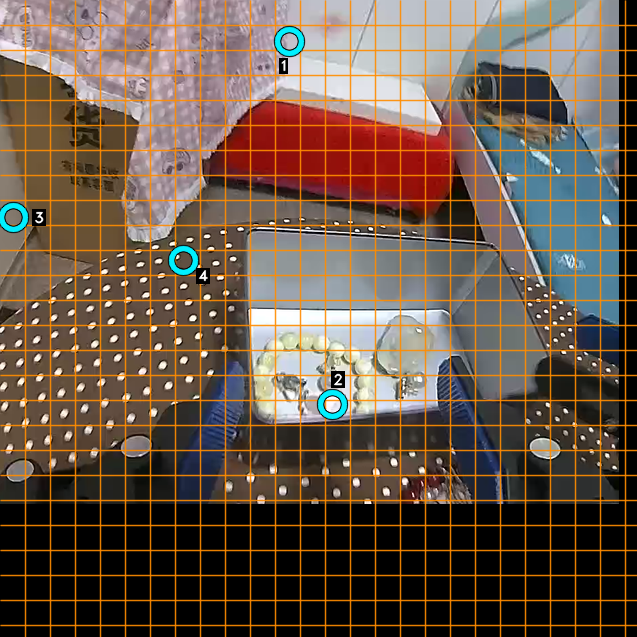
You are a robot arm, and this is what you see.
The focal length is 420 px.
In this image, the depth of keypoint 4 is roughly 0.27 m.
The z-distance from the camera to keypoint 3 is 0.90 m.
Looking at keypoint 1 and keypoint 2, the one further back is keypoint 1.
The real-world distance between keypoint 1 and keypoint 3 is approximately 1.06 m.
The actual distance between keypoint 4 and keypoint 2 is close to 0.13 m.
